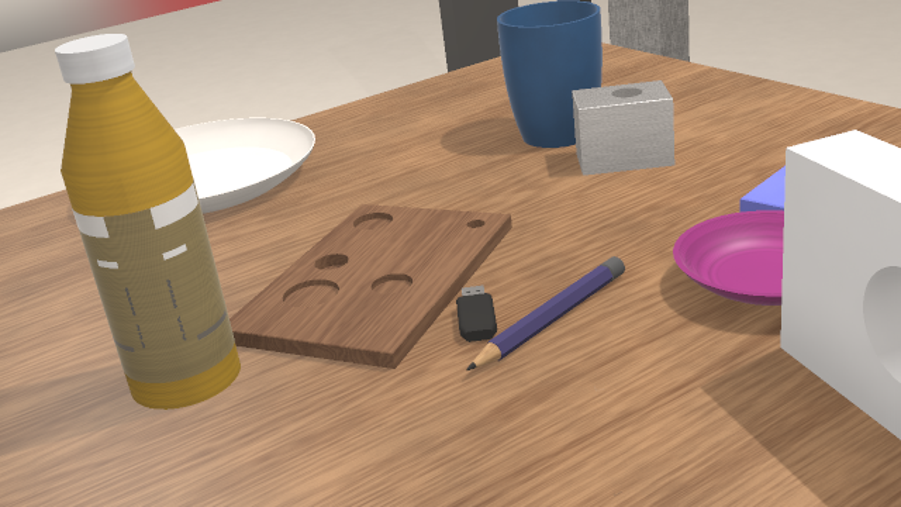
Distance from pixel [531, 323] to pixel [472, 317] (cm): 3.2
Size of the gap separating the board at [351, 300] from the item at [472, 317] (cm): 0.5
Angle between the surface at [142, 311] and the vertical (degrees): 0
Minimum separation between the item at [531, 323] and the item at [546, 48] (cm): 19.1
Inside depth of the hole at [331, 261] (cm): 0.7
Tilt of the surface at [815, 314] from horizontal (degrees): 90
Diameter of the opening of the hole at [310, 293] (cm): 3.1
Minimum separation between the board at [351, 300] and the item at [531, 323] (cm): 3.8
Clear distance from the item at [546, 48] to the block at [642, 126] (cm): 0.8
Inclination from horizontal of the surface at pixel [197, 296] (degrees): 90
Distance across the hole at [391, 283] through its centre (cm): 2.3
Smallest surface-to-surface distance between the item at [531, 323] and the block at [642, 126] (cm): 14.0
